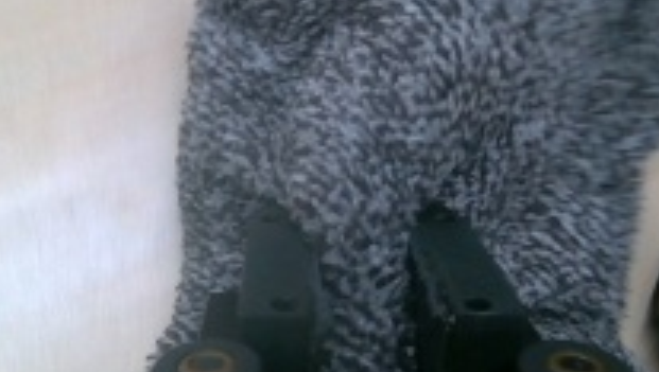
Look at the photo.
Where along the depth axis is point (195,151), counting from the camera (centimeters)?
9.7 centimeters
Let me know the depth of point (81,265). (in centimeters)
12.4 centimeters
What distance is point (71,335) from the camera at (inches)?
4.7 inches
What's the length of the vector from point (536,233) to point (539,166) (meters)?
0.010 meters
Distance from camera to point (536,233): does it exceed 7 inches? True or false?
false
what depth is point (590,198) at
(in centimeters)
10.2 centimeters
